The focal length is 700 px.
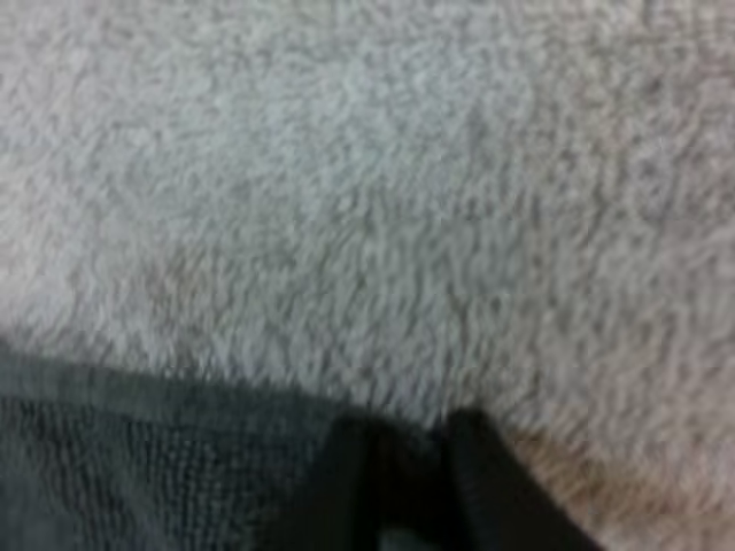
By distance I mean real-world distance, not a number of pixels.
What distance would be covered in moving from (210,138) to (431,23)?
0.035 m

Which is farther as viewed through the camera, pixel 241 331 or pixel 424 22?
pixel 241 331

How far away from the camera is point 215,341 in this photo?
0.114m

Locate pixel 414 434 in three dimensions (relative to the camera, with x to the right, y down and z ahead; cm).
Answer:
(0.6, 2.3, 10.9)

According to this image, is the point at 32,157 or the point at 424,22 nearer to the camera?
the point at 424,22

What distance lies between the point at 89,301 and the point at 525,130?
3.04 inches

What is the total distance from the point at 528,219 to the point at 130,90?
0.061 meters

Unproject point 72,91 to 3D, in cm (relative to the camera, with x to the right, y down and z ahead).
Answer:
(-4.6, -2.9, 10.6)

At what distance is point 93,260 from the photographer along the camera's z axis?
0.117 m

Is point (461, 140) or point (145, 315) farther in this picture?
point (145, 315)

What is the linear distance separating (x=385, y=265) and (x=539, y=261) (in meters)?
0.022

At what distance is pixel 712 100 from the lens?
0.086m

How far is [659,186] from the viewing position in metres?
0.091

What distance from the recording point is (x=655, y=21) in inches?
3.33

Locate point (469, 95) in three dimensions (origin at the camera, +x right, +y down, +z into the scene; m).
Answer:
(0.012, -0.025, 0.093)

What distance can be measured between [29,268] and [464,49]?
0.264ft

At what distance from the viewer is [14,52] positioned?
0.106 metres

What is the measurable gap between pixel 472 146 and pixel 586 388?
39 millimetres

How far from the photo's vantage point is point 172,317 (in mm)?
115

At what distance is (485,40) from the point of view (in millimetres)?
90

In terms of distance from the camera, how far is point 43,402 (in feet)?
0.411
